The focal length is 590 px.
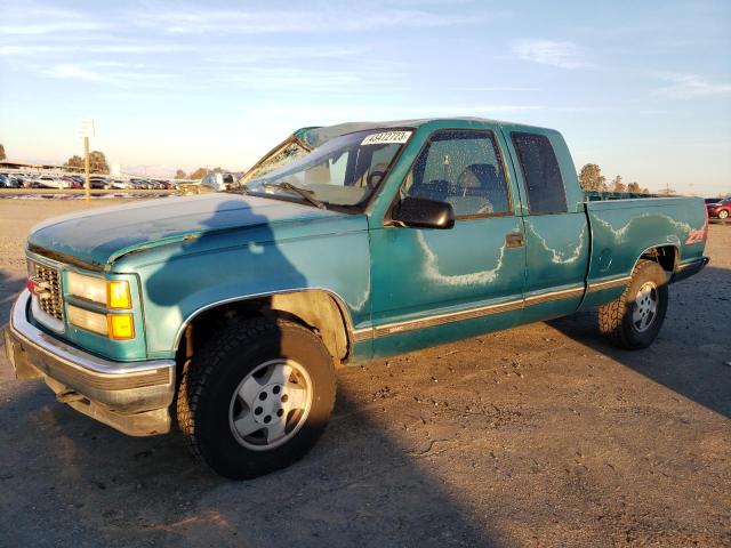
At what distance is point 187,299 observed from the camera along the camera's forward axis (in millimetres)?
2725

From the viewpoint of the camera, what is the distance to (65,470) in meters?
3.11

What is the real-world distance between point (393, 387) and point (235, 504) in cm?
179

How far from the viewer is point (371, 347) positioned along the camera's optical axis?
11.4 ft

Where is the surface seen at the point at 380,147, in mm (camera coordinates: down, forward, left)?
(-813, 3789, -99)

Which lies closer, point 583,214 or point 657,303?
point 583,214

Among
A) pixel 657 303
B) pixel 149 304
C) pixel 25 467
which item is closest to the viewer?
pixel 149 304

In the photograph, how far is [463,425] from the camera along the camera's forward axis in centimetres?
375

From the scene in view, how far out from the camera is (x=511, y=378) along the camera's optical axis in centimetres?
463

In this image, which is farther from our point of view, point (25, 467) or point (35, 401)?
point (35, 401)

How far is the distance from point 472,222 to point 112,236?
2.15 m

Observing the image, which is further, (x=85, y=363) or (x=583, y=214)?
(x=583, y=214)

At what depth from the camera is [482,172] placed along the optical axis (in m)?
4.04

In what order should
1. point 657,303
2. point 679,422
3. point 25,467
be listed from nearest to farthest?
point 25,467
point 679,422
point 657,303

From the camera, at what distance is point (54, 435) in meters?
3.50

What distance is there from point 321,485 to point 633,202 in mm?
3568

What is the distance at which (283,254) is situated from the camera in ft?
9.83

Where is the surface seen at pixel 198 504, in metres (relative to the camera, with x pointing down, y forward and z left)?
(1.11, 2.83, 0.80)

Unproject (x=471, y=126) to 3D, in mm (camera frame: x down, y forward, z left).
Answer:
(-1014, 4031, -724)

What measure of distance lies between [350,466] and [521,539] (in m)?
0.99

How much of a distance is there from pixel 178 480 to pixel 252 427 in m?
0.47

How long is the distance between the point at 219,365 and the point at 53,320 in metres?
1.04

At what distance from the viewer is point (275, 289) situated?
2.96 m
